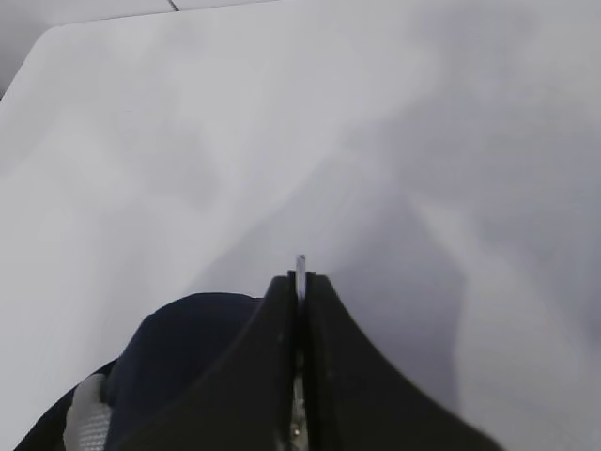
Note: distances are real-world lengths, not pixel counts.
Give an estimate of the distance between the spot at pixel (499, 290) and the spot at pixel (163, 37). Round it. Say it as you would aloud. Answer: eighteen inches
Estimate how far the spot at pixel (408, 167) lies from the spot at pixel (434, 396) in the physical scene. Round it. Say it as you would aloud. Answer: six inches
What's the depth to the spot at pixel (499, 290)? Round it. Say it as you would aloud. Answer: twelve inches
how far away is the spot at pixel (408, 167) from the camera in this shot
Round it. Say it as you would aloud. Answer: fourteen inches
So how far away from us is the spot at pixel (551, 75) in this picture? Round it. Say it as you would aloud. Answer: fourteen inches
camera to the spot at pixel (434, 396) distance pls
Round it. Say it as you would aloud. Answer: eleven inches
